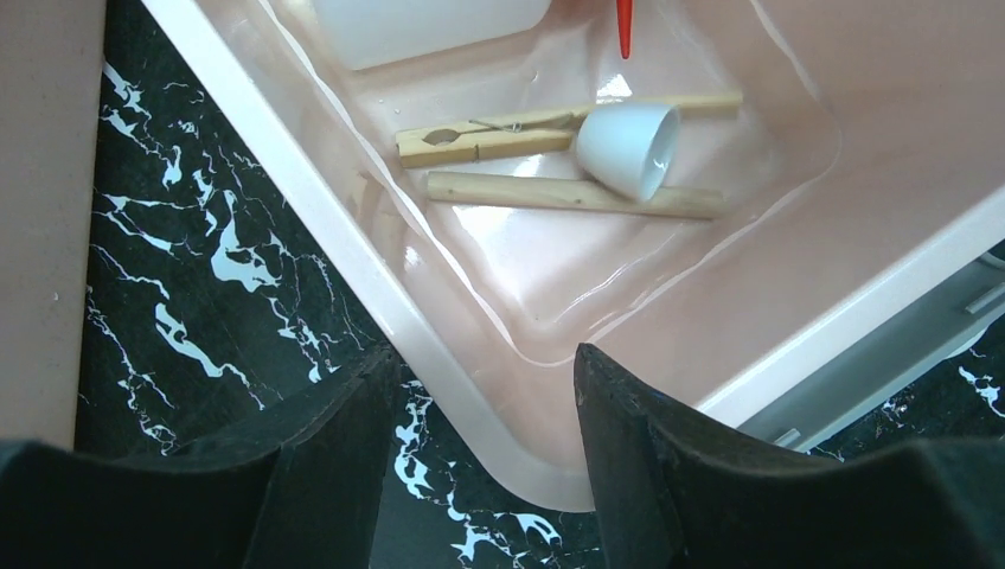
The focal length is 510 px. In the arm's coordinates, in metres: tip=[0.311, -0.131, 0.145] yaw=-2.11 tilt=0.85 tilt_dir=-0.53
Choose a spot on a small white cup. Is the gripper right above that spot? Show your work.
Small white cup: at (626, 141)
Where the gripper would land: (485, 350)
Gap right in the picture ≈ 0.064 m
Gap up in the picture ≈ 0.086 m
Picture right, in the arm's axes = (cos(yaw), sin(yaw)) = (cos(-2.11), sin(-2.11)) = (-0.513, -0.858)
Picture up, in the arm's axes = (-sin(yaw), cos(yaw)) = (0.858, -0.513)
Move = gap right · picture right + gap up · picture up = 0.064 · (-0.513, -0.858) + 0.086 · (0.858, -0.513) = (0.041, -0.099) m
Goal = tip + move = (0.311, -0.131) + (0.041, -0.099) = (0.352, -0.230) m
Distance to move = √(0.041² + (-0.099)²) = 0.107 m
Lined up (within 0.02 m)? 0.107 ≥ 0.02, so no
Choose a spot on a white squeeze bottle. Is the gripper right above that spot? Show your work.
White squeeze bottle: at (382, 32)
Where the gripper would land: (485, 350)
Gap right in the picture ≈ -0.050 m
Gap up in the picture ≈ 0.134 m
Picture right, in the arm's axes = (cos(yaw), sin(yaw)) = (cos(-2.11), sin(-2.11)) = (-0.513, -0.858)
Picture up, in the arm's axes = (-sin(yaw), cos(yaw)) = (0.858, -0.513)
Move = gap right · picture right + gap up · picture up = -0.050 · (-0.513, -0.858) + 0.134 · (0.858, -0.513) = (0.141, -0.026) m
Goal = tip + move = (0.311, -0.131) + (0.141, -0.026) = (0.452, -0.157) m
Distance to move = √(0.141² + (-0.026)²) = 0.143 m
Lined up (within 0.02 m)? 0.143 ≥ 0.02, so no
